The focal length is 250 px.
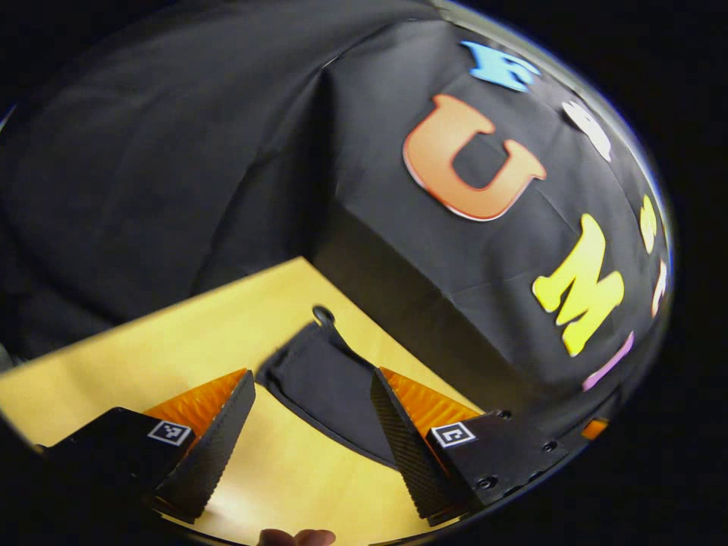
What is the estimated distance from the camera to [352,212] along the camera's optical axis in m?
0.483

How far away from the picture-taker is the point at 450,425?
0.241 ft

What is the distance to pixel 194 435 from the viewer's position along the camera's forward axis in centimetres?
5.4

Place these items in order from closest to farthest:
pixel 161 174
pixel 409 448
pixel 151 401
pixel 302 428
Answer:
1. pixel 409 448
2. pixel 151 401
3. pixel 302 428
4. pixel 161 174

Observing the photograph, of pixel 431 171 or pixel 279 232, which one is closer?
pixel 431 171

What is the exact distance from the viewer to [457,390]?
0.597 metres

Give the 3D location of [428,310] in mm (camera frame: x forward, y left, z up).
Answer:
(517, -143, -92)

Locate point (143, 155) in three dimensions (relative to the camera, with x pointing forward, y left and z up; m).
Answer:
(0.265, 0.405, 0.268)

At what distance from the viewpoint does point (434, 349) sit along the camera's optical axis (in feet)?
1.826

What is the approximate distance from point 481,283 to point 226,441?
510 mm

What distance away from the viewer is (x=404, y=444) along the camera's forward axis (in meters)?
0.081

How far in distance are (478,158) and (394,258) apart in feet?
1.028

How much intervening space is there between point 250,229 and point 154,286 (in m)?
0.322

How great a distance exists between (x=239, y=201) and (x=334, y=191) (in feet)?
0.784

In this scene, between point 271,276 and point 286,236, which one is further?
point 286,236

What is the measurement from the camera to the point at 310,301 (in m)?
0.480

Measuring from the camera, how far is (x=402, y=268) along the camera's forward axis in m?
0.497

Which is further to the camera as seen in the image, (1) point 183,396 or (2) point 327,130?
(2) point 327,130

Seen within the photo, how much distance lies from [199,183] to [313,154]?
10.58 inches

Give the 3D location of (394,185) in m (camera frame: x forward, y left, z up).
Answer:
(0.459, -0.067, 0.199)

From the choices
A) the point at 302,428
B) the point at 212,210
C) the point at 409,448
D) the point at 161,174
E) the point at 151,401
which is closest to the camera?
the point at 409,448

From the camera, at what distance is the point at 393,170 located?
1.487 feet

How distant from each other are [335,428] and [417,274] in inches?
14.12
